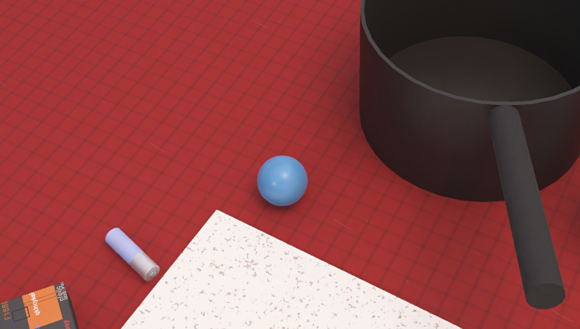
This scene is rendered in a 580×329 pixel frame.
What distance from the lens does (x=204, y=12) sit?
85.4 centimetres

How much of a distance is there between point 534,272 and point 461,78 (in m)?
0.32

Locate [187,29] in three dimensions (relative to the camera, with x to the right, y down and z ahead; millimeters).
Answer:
(-99, -130, 839)

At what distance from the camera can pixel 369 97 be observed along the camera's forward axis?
0.70 metres

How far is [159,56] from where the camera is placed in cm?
81.6

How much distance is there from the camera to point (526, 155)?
0.57 meters

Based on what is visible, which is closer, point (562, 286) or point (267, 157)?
point (562, 286)

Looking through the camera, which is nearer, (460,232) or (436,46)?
(460,232)

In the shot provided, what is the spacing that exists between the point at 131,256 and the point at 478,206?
0.899 ft

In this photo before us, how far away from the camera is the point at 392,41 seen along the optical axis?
78.6 centimetres

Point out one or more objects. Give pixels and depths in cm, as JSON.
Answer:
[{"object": "ball", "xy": [282, 180], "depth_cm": 67.2}, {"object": "battery", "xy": [132, 254], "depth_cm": 65.8}]

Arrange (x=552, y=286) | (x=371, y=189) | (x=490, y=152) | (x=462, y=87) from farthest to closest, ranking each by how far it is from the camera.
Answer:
(x=462, y=87) > (x=371, y=189) > (x=490, y=152) > (x=552, y=286)

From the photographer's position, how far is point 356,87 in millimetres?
783

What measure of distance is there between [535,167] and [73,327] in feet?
1.19

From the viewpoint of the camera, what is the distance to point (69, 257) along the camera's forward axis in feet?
2.21

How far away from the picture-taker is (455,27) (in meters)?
0.81

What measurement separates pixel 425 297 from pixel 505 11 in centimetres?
28.9

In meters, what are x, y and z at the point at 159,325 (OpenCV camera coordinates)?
(-0.095, 0.117, 0.632)
